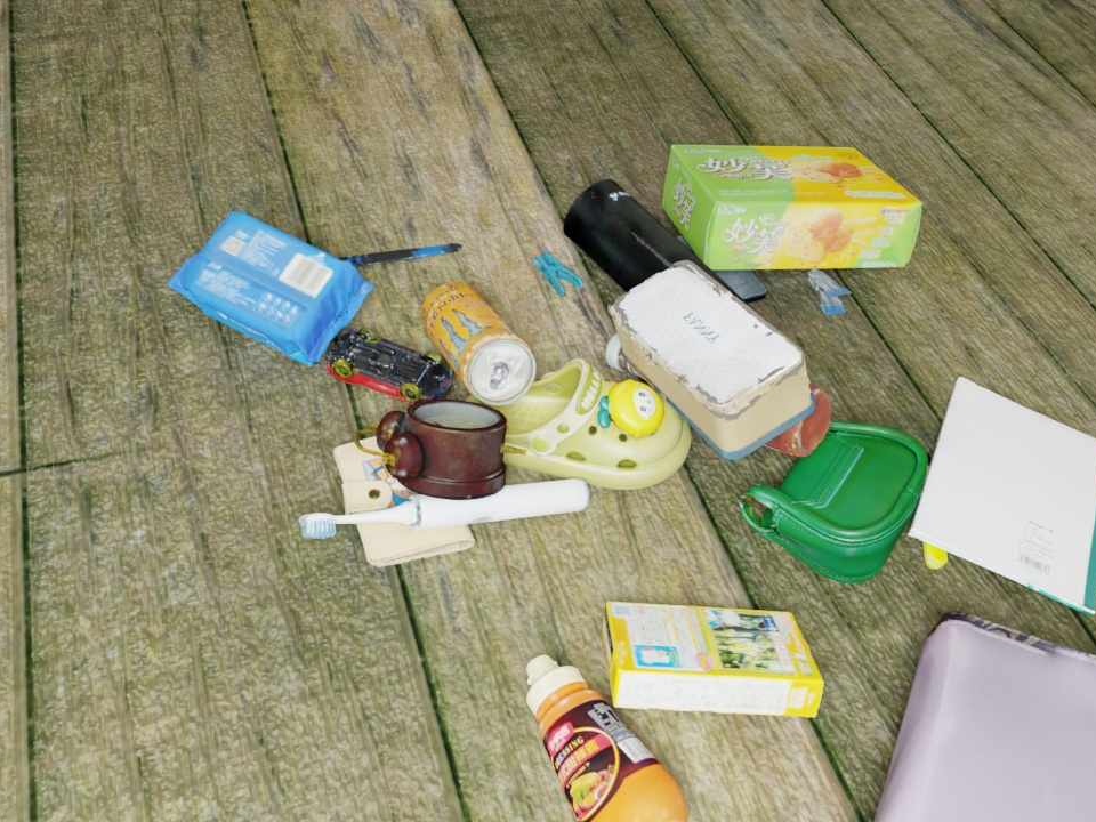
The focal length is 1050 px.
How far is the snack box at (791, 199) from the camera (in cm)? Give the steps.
Edge pixels: (662, 207), (922, 207)
Physical size: about 25.5 cm
Apparent size = 922 - 662 = 260 px
Depth = focal length * physical size / apparent size = 1050 * 25.5 / 260 = 103.0 cm
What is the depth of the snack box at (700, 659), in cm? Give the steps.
Edge pixels: (606, 654), (815, 664)
Physical size: about 14.4 cm
Apparent size = sqrt((815 - 606)^2 + (664 - 654)^2) = 209 px
Depth = focal length * physical size / apparent size = 1050 * 14.4 / 209 = 72.3 cm
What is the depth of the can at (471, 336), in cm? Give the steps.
Edge pixels: (429, 294), (522, 395)
Physical size: about 11.3 cm
Apparent size = sqrt((522 - 429)^2 + (395 - 294)^2) = 137 px
Depth = focal length * physical size / apparent size = 1050 * 11.3 / 137 = 86.6 cm
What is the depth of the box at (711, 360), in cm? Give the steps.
Edge pixels: (638, 283), (788, 430)
Physical size: about 16.0 cm
Apparent size = sqrt((788 - 638)^2 + (430 - 283)^2) = 210 px
Depth = focal length * physical size / apparent size = 1050 * 16.0 / 210 = 80.0 cm
